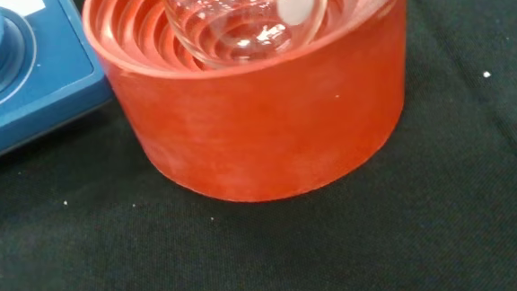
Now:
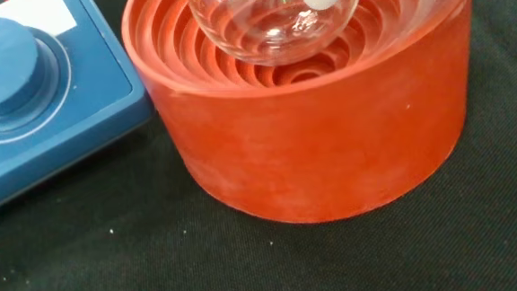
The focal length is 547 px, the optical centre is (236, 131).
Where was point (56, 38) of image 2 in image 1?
[24, 18]
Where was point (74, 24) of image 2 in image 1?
[43, 6]
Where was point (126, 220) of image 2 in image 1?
[80, 193]
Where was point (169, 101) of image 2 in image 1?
[120, 80]
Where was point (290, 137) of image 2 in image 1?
[227, 118]
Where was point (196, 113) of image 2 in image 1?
[143, 92]
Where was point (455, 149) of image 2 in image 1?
[388, 141]
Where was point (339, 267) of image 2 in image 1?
[271, 242]
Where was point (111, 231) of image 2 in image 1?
[65, 202]
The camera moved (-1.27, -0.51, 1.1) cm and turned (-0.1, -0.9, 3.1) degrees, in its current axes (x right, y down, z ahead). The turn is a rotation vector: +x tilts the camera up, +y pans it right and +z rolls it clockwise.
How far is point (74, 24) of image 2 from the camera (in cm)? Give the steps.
In image 1: (43, 6)
Lens distortion: small
With the camera's turn undone = (43, 6) rotated by (0.1, 0.9, -3.1) degrees = (46, 16)
Disparity in x = 46 - 74 = -28 px
Pixels from centre = 46 - 236 = -190 px
Depth = (focal length × move right - pixels from centre × move ahead) / disparity = (547 × (-1.27) - (-190) × 1.1) / (-28) = (-694.69 - (-209)) / (-28) = -485.69 / (-28) = 17.3 cm
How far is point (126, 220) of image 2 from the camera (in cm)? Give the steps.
In image 1: (80, 193)
Lens distortion: small
With the camera's turn undone = (80, 193) rotated by (0.1, 0.9, -3.1) degrees = (93, 200)
Disparity in x = 93 - 126 = -33 px
Pixels from centre = 93 - 236 = -143 px
Depth = (focal length × move right - pixels from centre × move ahead) / disparity = (547 × (-1.27) - (-143) × 1.1) / (-33) = (-694.69 - (-157.3)) / (-33) = -537.39 / (-33) = 16.3 cm
